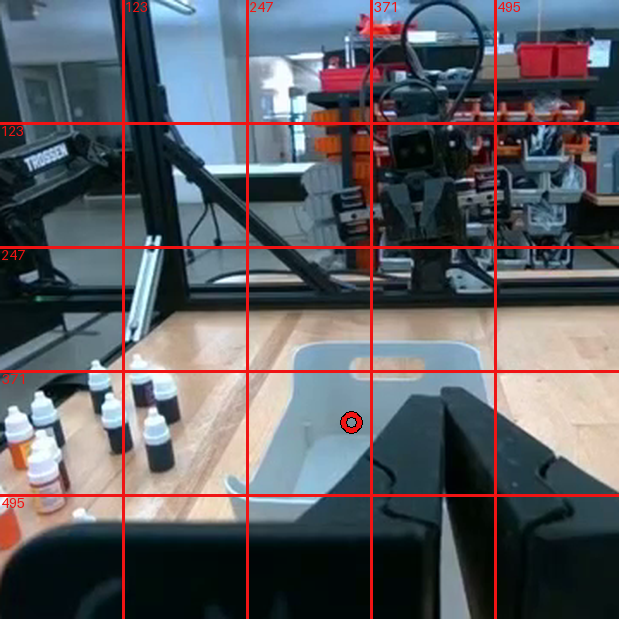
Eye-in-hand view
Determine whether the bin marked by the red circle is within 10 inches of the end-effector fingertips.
No

